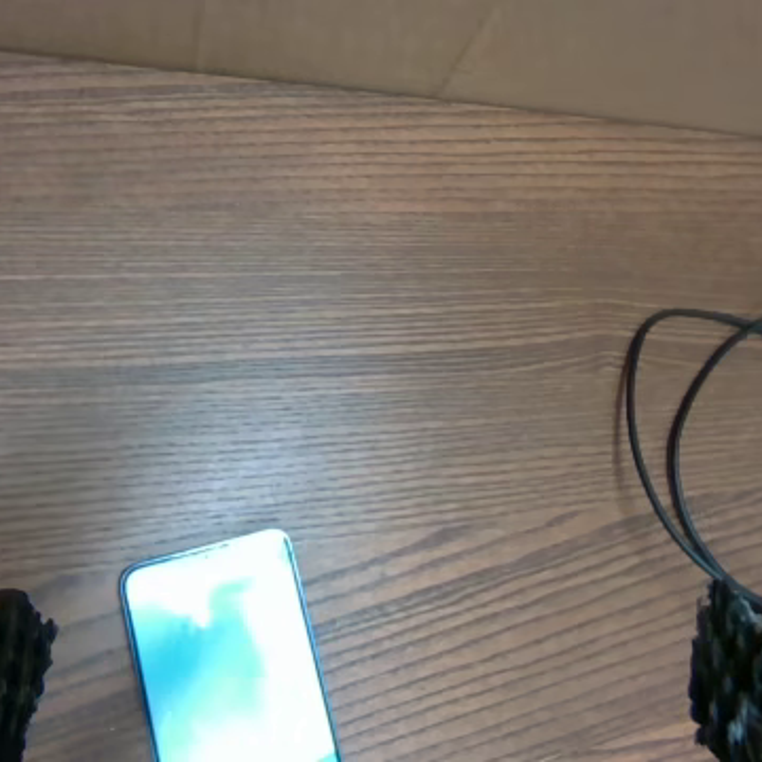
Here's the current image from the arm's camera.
Measured against the claw, the phone near (216, 617) lies left.
Measured along the approach axis, the fingertips are short of the phone near (216, 617) by 0.153m.
